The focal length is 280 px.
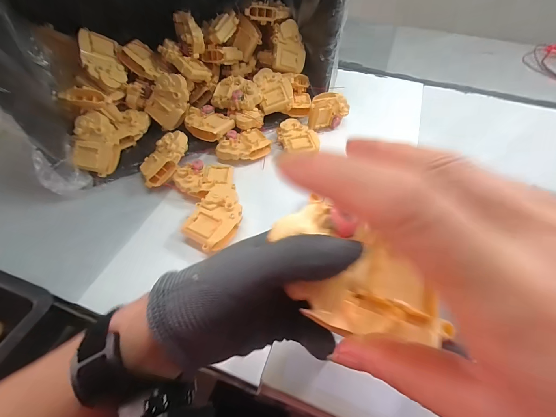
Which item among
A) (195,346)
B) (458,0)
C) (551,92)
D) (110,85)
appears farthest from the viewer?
(458,0)

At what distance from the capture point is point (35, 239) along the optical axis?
1.439ft

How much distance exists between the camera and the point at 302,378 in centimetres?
25.4

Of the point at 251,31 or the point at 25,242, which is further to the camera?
the point at 251,31

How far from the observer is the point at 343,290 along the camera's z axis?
139 millimetres

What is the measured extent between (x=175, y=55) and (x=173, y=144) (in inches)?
7.18

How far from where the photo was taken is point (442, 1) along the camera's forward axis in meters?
1.270

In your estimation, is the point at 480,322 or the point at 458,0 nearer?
the point at 480,322

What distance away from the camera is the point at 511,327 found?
0.067 m

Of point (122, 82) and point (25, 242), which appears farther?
point (122, 82)

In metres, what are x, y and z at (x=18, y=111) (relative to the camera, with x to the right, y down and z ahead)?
(-0.341, -0.128, 0.368)

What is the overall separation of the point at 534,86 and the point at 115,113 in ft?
3.330

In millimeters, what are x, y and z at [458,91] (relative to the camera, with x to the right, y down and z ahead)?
(480, -310, 743)

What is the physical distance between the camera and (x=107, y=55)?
487mm

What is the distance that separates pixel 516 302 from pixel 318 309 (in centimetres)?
9.2

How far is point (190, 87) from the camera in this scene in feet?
1.768

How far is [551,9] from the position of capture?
3.518ft

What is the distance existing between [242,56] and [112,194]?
14.56 inches

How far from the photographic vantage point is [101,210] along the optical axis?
17.62 inches

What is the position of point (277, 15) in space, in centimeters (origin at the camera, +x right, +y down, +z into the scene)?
(-0.2, -38.4, 55.8)

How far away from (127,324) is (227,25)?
0.540m

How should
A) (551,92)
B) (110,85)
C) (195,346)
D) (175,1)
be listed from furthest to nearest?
1. (551,92)
2. (175,1)
3. (110,85)
4. (195,346)

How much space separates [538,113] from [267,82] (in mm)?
654
